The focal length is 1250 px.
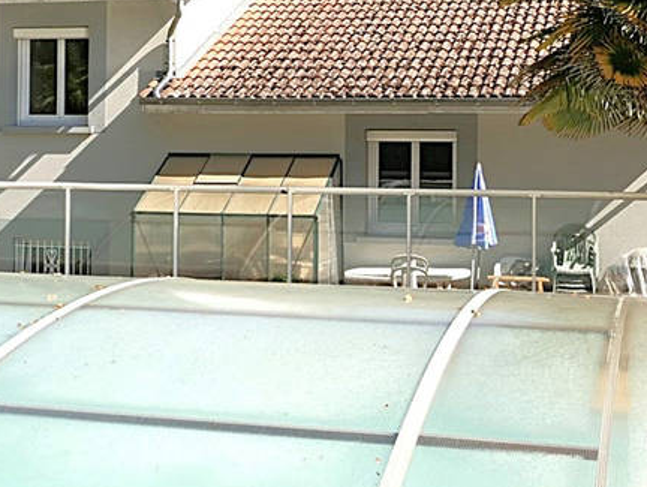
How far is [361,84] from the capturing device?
16.6 meters

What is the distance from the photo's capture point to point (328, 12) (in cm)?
1934

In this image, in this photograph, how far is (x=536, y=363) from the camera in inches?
229

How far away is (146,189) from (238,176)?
377cm

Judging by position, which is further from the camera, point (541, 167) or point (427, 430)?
point (541, 167)

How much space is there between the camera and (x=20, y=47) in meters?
18.7

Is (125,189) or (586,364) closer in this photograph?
(586,364)

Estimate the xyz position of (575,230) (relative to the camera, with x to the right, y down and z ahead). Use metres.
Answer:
(2.56, -0.14, 12.66)

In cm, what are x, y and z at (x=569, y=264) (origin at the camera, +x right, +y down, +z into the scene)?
(251, 21, 1273)

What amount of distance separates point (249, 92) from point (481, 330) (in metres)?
11.2

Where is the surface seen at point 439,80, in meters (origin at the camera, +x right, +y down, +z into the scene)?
(1.53, -2.15, 16.36)

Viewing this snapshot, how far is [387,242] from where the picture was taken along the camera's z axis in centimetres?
1295

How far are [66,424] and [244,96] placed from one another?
1156 centimetres

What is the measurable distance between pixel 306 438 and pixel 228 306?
58.1 inches

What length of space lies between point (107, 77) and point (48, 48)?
4.69ft

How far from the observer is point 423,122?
16.6m

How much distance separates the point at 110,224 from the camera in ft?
45.5

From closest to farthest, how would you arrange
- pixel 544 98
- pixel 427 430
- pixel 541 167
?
pixel 427 430 → pixel 544 98 → pixel 541 167

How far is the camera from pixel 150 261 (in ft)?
45.1

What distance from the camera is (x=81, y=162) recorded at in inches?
715

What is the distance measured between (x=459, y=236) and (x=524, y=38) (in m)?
5.75

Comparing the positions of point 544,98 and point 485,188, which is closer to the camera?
point 544,98

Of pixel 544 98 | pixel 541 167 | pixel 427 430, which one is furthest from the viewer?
pixel 541 167
